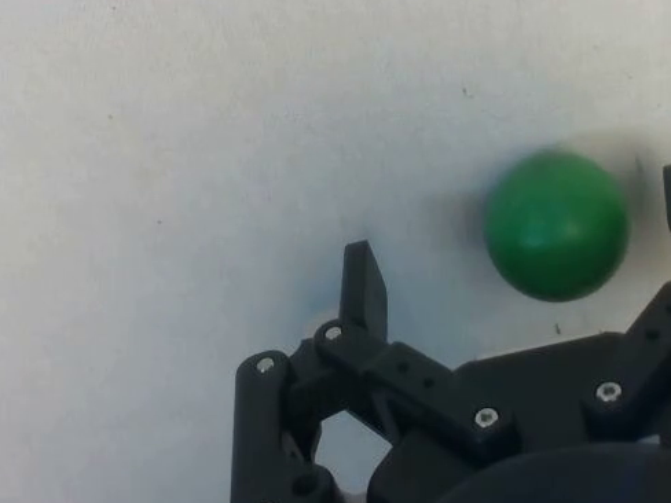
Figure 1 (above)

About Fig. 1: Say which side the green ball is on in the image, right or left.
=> Right.
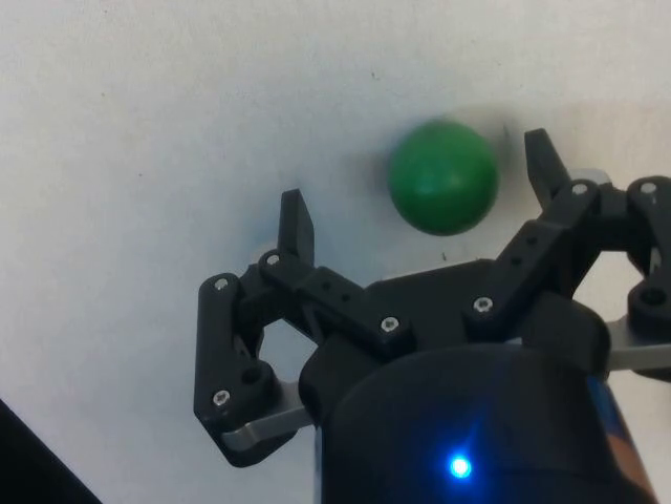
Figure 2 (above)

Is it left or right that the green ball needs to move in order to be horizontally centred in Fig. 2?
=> Left.
